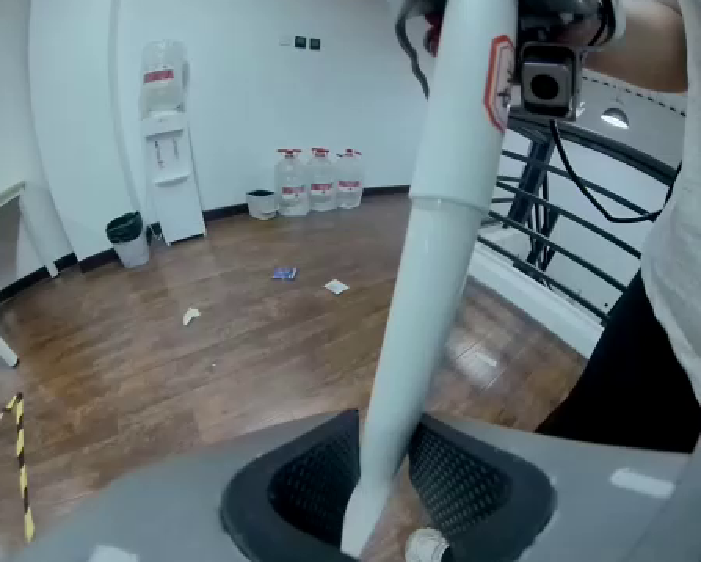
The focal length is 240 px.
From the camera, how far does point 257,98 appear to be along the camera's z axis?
60.87 inches

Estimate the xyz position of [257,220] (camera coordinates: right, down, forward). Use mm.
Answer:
(-763, -497, 1897)

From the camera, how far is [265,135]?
5.723ft

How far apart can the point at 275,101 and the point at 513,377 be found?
2.379 metres

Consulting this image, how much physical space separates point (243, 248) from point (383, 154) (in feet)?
5.908

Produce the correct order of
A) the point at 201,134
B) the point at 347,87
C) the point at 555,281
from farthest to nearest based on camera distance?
the point at 347,87
the point at 201,134
the point at 555,281

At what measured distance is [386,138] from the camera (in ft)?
7.631

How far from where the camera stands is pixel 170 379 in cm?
75.2

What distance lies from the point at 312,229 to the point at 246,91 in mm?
1188

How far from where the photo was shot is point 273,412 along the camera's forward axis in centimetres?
69.7

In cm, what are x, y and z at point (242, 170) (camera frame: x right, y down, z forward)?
(-89.5, -90.4, 180.5)

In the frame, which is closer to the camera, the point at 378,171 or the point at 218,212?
the point at 218,212

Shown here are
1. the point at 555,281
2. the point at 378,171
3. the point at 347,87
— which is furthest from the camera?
the point at 378,171

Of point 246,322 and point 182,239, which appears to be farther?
point 182,239

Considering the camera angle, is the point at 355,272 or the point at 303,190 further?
the point at 303,190

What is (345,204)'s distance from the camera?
7.284ft

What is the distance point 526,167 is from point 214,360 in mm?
2570

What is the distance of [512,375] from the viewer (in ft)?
2.657

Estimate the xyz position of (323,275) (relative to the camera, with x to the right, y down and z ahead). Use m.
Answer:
(-0.148, -0.031, 1.320)

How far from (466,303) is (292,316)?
2.938ft

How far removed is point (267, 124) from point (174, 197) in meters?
0.898

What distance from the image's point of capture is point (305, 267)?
4.500ft

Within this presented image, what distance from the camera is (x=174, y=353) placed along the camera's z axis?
2.762 ft
